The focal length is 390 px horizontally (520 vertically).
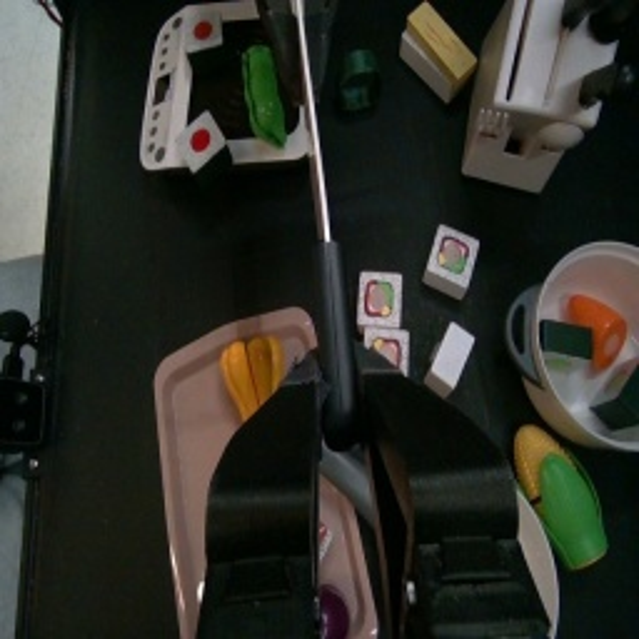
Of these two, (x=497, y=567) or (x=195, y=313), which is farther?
(x=195, y=313)

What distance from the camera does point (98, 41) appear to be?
0.398 m

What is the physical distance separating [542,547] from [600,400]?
0.292 feet

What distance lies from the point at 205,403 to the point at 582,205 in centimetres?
31.9

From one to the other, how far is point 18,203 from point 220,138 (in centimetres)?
105.7

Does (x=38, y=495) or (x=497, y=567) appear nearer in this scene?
(x=497, y=567)

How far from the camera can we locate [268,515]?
0.071 metres

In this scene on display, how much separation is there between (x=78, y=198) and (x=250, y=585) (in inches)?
14.29

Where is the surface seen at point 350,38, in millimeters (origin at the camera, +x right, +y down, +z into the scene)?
(28, -200, 372)

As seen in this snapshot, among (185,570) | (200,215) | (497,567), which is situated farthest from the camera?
(200,215)

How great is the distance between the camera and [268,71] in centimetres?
30.1

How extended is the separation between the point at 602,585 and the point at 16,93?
154.8 cm

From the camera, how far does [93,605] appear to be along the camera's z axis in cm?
26.1

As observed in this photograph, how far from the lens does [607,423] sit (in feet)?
0.871

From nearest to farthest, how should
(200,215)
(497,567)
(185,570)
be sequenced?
1. (497,567)
2. (185,570)
3. (200,215)

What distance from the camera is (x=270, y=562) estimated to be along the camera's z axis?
70mm

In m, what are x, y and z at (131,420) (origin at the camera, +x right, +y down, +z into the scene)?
(-0.143, 0.058, 0.292)

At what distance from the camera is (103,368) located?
304mm

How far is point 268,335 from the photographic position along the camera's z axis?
30.0 centimetres

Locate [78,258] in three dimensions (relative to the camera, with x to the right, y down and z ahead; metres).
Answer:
(-0.206, -0.038, 0.330)

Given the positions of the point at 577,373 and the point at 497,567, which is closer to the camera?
the point at 497,567

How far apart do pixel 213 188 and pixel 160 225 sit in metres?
0.051

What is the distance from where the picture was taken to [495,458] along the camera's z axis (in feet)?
0.249
